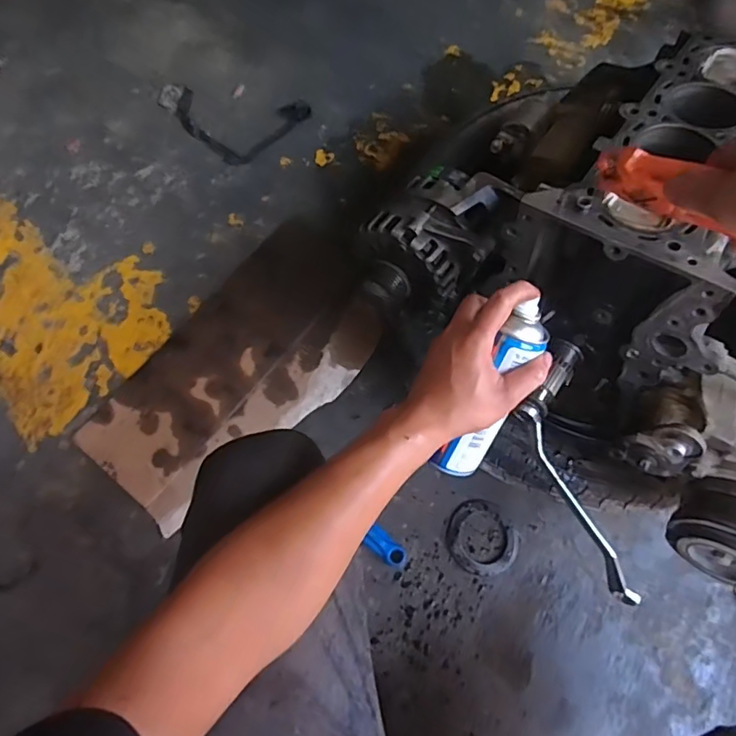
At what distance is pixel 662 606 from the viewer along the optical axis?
2.384ft

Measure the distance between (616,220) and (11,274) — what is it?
915 mm

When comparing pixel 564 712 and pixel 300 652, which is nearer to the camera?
pixel 300 652

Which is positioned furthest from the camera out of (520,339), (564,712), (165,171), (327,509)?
(165,171)

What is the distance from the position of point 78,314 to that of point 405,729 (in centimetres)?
77.6

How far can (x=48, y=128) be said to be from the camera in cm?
96.2

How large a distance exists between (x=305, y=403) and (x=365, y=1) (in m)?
0.865

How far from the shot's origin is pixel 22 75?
987mm

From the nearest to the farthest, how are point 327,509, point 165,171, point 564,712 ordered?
point 327,509, point 564,712, point 165,171

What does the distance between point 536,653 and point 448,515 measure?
0.678ft

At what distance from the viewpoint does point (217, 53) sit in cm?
105.4

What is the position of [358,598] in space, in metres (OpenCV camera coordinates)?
(-0.009, 0.208, 0.488)

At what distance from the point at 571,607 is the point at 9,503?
806mm

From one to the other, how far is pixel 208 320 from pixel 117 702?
645 mm

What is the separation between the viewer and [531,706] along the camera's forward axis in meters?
0.696

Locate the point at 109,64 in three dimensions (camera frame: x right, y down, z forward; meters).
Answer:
(-0.478, -0.562, 1.002)

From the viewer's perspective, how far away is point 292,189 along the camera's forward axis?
94.9 centimetres

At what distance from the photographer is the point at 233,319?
86.8cm

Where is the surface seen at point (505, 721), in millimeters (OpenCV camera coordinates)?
(175, 448, 686)

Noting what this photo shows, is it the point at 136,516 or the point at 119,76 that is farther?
the point at 119,76

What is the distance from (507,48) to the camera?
3.525ft

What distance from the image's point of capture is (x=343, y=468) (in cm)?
42.2

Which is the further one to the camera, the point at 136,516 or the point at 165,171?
the point at 165,171
